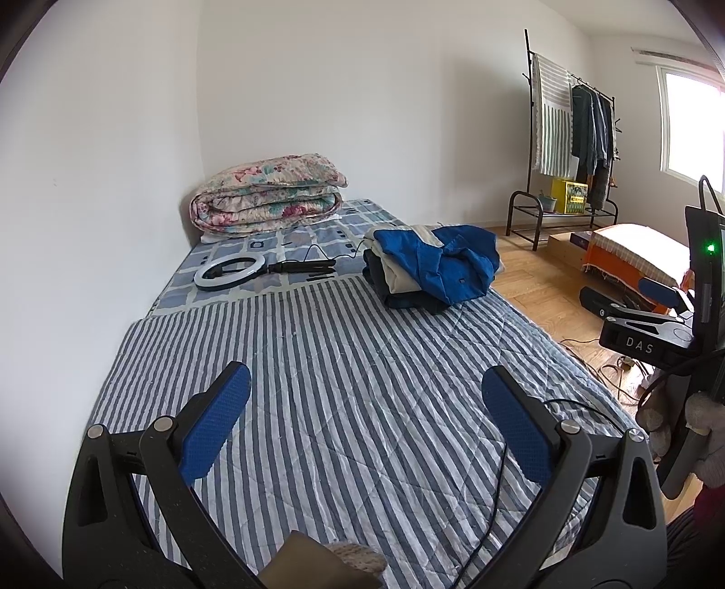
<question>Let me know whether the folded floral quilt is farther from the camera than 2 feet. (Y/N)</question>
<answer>Y</answer>
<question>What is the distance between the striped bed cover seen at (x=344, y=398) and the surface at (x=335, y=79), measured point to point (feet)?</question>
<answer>6.0 feet</answer>
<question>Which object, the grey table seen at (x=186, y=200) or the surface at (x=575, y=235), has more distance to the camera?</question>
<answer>not in this picture</answer>
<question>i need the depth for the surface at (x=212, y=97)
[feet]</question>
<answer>4.2 feet</answer>
